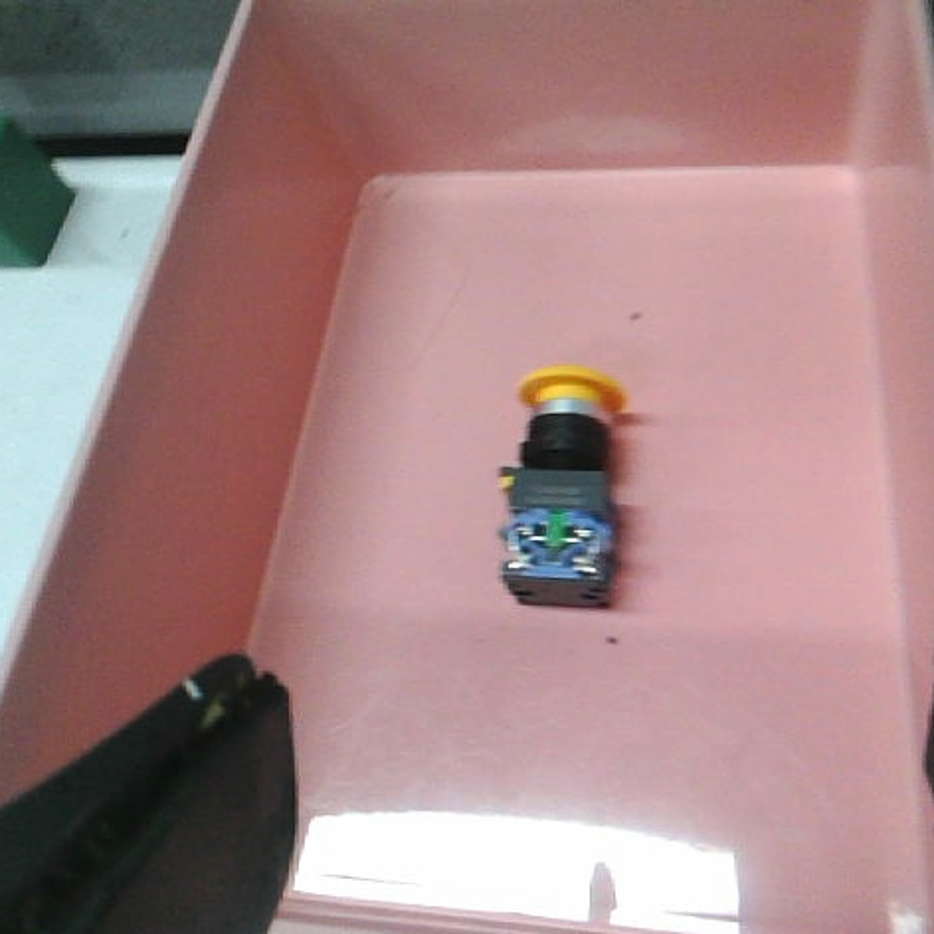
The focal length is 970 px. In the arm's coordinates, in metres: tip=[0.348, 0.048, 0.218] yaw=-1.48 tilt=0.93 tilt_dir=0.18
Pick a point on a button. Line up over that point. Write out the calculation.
Button: pixel (560, 499)
Where the gripper would land: (691, 929)
Error right in the image ≈ -0.032 m
Error up in the image ≈ 0.123 m
Image right, in the arm's axes = (cos(yaw), sin(yaw)) = (cos(-1.48), sin(-1.48)) = (0.091, -0.996)
Image up, in the arm's axes = (-sin(yaw), cos(yaw)) = (0.996, 0.091)
Move = error right × image right + error up × image up = -0.032 × (0.091, -0.996) + 0.123 × (0.996, 0.091) = (0.120, 0.043) m
New position = tip + move = (0.348, 0.048) + (0.120, 0.043) = (0.468, 0.091) m
Length of the move = √(0.120² + 0.043²) = 0.127 m
Already lined up (within 0.02 m)? 0.127 ≥ 0.02, so no
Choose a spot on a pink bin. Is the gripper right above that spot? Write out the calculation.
Pink bin: pixel (907, 357)
Where the gripper would land: (691, 929)
Error right in the image ≈ 0.084 m
Error up in the image ≈ 0.158 m
Image right, in the arm's axes = (cos(yaw), sin(yaw)) = (cos(-1.48), sin(-1.48)) = (0.091, -0.996)
Image up, in the arm's axes = (-sin(yaw), cos(yaw)) = (0.996, 0.091)
Move = error right × image right + error up × image up = 0.084 × (0.091, -0.996) + 0.158 × (0.996, 0.091) = (0.165, -0.069) m
New position = tip + move = (0.348, 0.048) + (0.165, -0.069) = (0.513, -0.021) m
Length of the move = √(0.165² + (-0.069)²) = 0.179 m
Lined up (within 0.02 m)? 0.179 ≥ 0.02, so no
